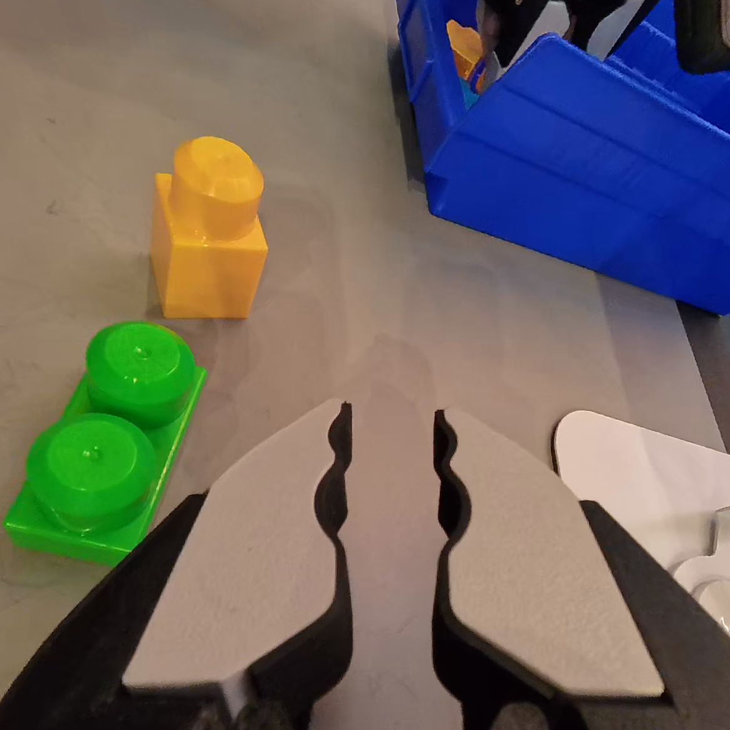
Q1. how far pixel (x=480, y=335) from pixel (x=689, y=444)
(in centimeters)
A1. Around 14.2 centimeters.

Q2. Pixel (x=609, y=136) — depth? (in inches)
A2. The camera is 9.9 inches from pixel (x=609, y=136).

